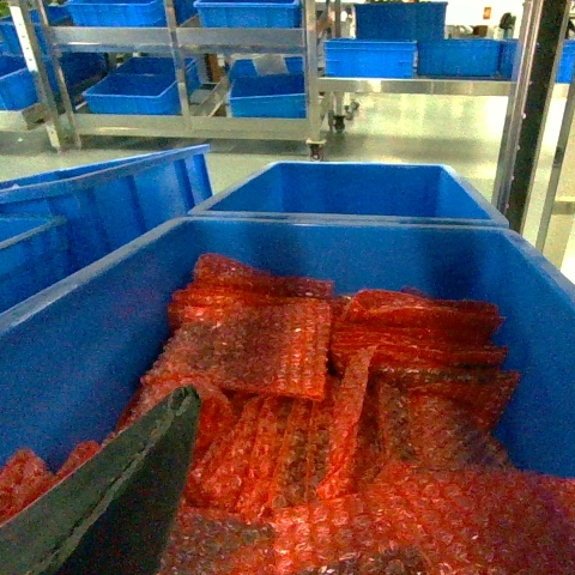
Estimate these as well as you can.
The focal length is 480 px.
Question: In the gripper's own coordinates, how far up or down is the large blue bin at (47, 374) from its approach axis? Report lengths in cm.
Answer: It's 11.2 centimeters down in the gripper's frame.

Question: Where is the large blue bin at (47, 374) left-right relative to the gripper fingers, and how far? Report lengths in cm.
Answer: Probably 18.8 centimeters left.

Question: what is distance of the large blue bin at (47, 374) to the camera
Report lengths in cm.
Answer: Close to 28.5 centimeters.

